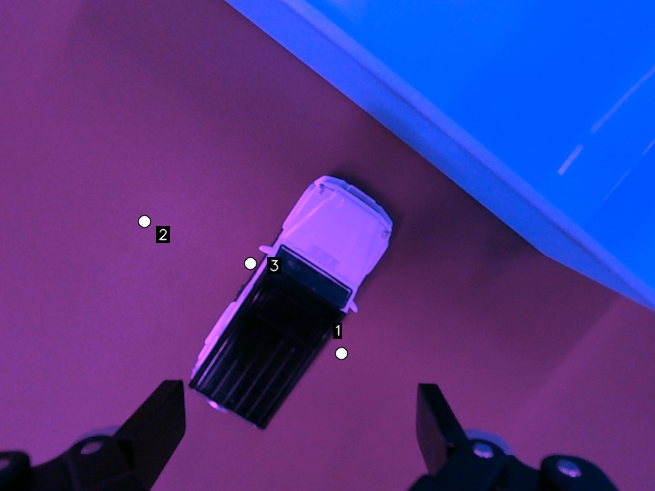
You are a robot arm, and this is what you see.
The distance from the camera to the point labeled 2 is 9 inches.
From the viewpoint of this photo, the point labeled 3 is 9 inches away.
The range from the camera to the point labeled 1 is 9 inches.
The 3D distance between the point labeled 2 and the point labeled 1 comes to 5 inches.
